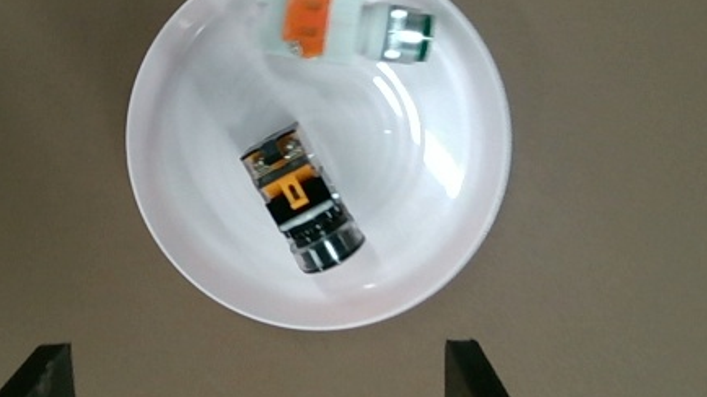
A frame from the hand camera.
Along where the gripper points, the separation between its tips and the plate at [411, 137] is 15.3 cm.
Seen from the hand camera, aiming at the plate calls for a shift up.
The TCP must translate sideways to align with the plate, by 6.7 cm right.
